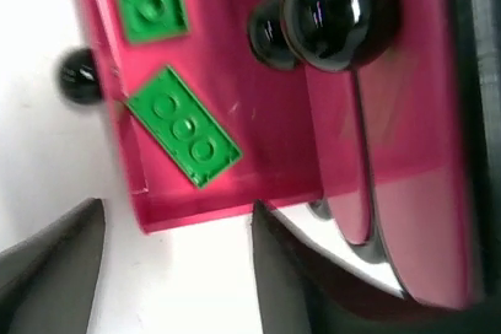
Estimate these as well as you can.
Question: Would a robot be mistaken if it reported that the round black knob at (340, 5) appears left of the small green studded plastic brick at (163, 106) in the camera image?
Answer: Yes

Question: If the photo were rotated a quarter turn clockwise, would the round black knob end up nearer the bottom or top?
Answer: Bottom

Question: If the camera's far clipping plane were pulled steadily inward, which of the round black knob or the small green studded plastic brick at (163, 106) would get clipped first?
Answer: The small green studded plastic brick

